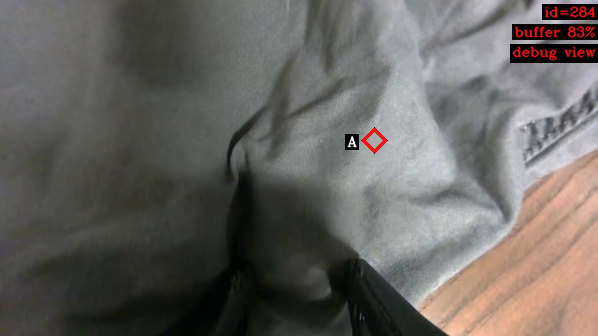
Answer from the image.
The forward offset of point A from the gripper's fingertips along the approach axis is 0.028 m.
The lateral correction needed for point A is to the right.
